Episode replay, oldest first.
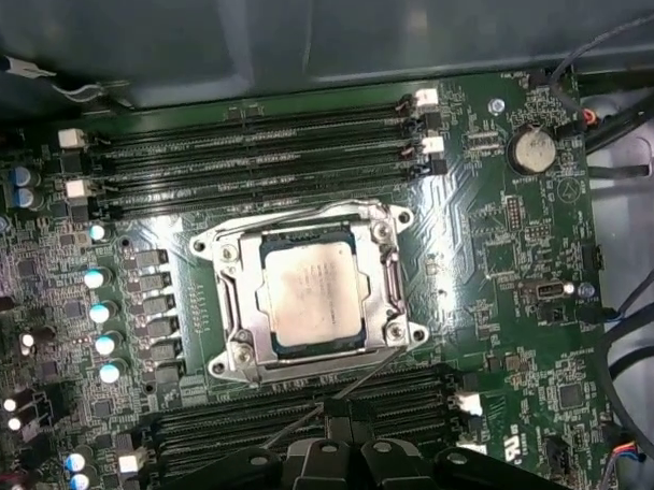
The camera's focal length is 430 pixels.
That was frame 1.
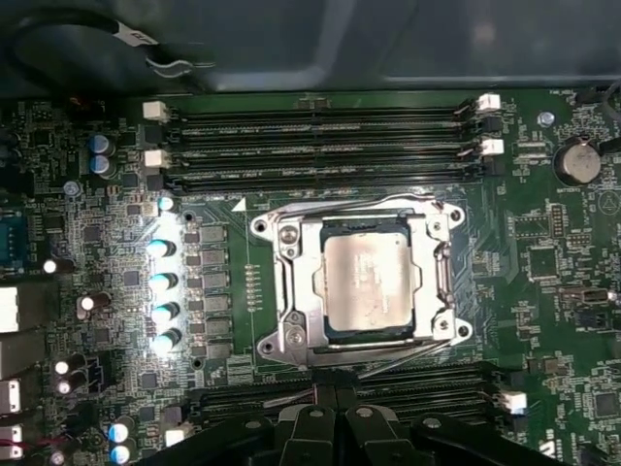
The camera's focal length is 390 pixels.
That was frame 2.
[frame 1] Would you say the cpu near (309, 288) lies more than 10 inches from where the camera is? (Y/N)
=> N.
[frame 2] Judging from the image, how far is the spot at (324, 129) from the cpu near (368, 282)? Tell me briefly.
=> approx 2.9 inches
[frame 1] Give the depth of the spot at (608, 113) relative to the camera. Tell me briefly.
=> 9.0 inches.
